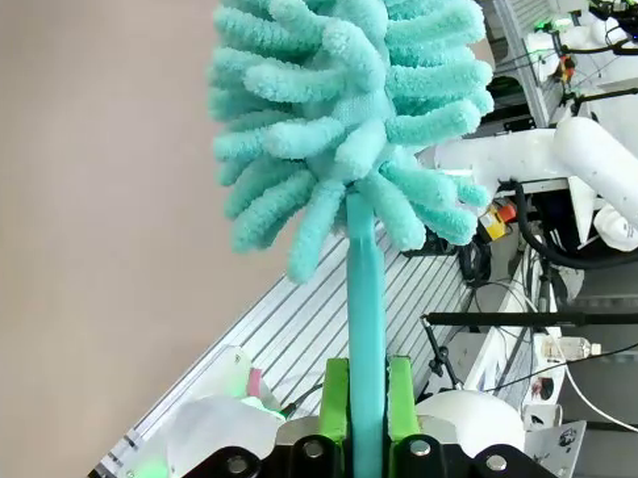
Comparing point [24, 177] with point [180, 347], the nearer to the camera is point [24, 177].
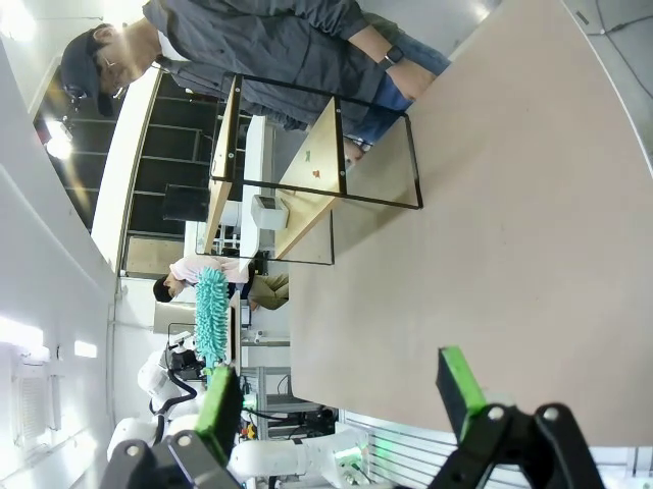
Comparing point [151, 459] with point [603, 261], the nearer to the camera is point [151, 459].
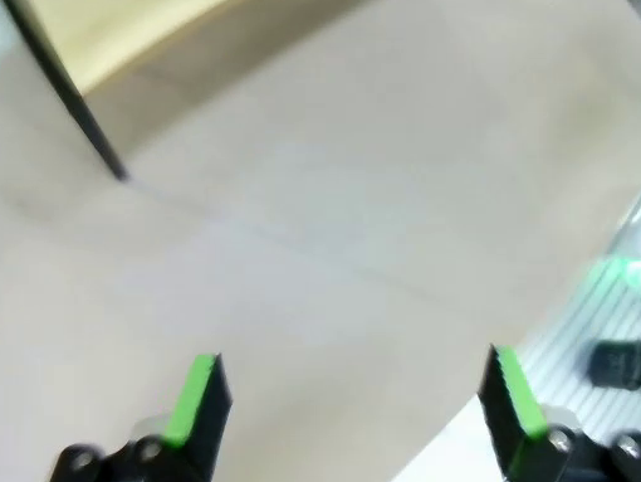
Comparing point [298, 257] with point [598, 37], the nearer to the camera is point [298, 257].
